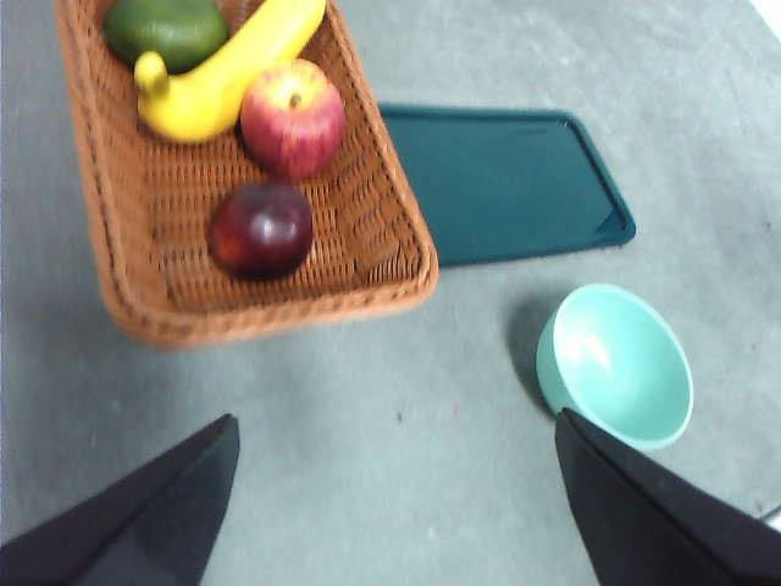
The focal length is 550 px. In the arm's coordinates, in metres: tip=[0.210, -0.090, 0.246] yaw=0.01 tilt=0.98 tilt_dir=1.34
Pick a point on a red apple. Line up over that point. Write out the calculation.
Red apple: at (293, 119)
Spot straight below the gripper: (262, 565)
Error right in the image ≈ -0.026 m, ignoring height (the point only appears right of the landing spot because of the viewpoint)
Error up in the image ≈ 0.246 m
Image right, in the arm's axes = (cos(yaw), sin(yaw)) = (cos(0.01), sin(0.01)) = (1.000, 0.010)
Image up, in the arm's axes = (-sin(yaw), cos(yaw)) = (-0.010, 1.000)
Move = error right × image right + error up × image up = -0.026 × (1.000, 0.010) + 0.246 × (-0.010, 1.000) = (-0.028, 0.246) m
Goal = tip + move = (0.210, -0.090) + (-0.028, 0.246) = (0.182, 0.156) m
Length of the move = √((-0.028)² + 0.246²) = 0.248 m
Lined up before moving (within 0.02 m)? 0.248 ≥ 0.02, so no
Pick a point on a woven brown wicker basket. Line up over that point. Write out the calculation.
Woven brown wicker basket: at (403, 276)
Spot straight below the gripper: (262, 565)
Error right in the image ≈ 0.062 m
Error up in the image ≈ 0.165 m
Image right, in the arm's axes = (cos(yaw), sin(yaw)) = (cos(0.01), sin(0.01)) = (1.000, 0.010)
Image up, in the arm's axes = (-sin(yaw), cos(yaw)) = (-0.010, 1.000)
Move = error right × image right + error up × image up = 0.062 × (1.000, 0.010) + 0.165 × (-0.010, 1.000) = (0.060, 0.166) m
Goal = tip + move = (0.210, -0.090) + (0.060, 0.166) = (0.270, 0.076) m
Length of the move = √(0.060² + 0.166²) = 0.177 m
Lined up before moving (within 0.02 m)? 0.177 ≥ 0.02, so no
